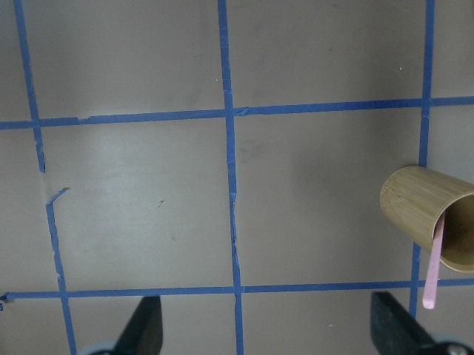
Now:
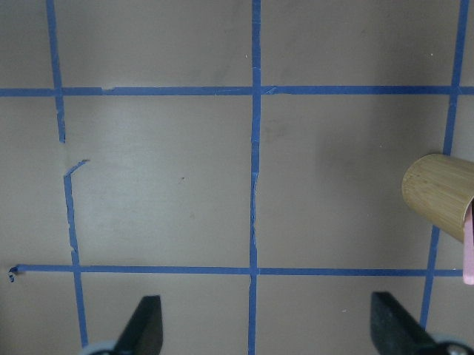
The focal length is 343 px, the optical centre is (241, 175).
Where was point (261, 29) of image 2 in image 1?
[230, 53]
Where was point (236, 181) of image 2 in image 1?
[215, 202]
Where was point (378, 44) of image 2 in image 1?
[346, 61]
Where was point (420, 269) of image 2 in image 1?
[404, 281]
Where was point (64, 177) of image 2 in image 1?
[46, 205]
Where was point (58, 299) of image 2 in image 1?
[47, 325]
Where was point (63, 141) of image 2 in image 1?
[43, 171]
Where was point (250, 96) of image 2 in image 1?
[223, 118]
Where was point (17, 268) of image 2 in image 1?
[6, 297]
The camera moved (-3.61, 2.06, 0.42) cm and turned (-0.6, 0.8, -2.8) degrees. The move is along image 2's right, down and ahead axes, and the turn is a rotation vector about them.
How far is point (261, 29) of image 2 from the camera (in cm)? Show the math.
In image 1: (230, 53)
Lens distortion: small
Without the rotation = (230, 53) rotated by (0.6, -0.8, 2.8) degrees = (231, 48)
Shift in x = 231 - 261 = -30 px
Pixels from centre = 231 - 241 = -10 px
Depth = (focal length × move right - pixels from centre × move ahead) / shift = (343 × (-3.61) - (-10) × 0.42) / (-30) = (-1238.23 - (-4.2)) / (-30) = -1234.03 / (-30) = 41.1 cm
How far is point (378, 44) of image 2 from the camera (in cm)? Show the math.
In image 1: (346, 61)
Lens distortion: small
Without the rotation = (346, 61) rotated by (0.6, -0.8, 2.8) degrees = (347, 63)
Shift in x = 347 - 378 = -31 px
Pixels from centre = 347 - 241 = 106 px
Depth = (focal length × move right - pixels from centre × move ahead) / shift = (343 × (-3.61) - 106 × 0.42) / (-31) = (-1238.23 - 44.52) / (-31) = -1282.75 / (-31) = 41.4 cm
